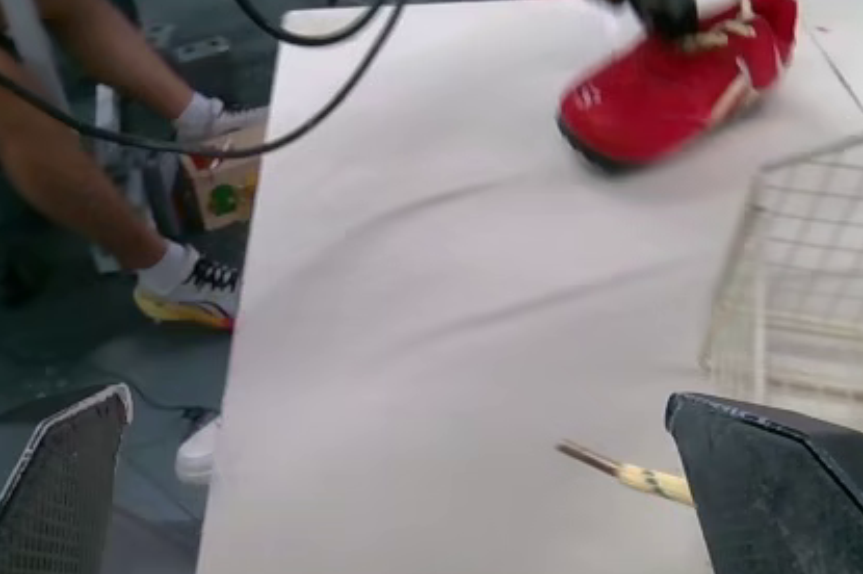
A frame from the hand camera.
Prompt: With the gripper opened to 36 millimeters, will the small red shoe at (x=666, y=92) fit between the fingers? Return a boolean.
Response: False

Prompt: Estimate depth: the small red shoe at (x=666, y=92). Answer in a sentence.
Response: The z-distance from the camera to the small red shoe at (x=666, y=92) is 454 millimeters.

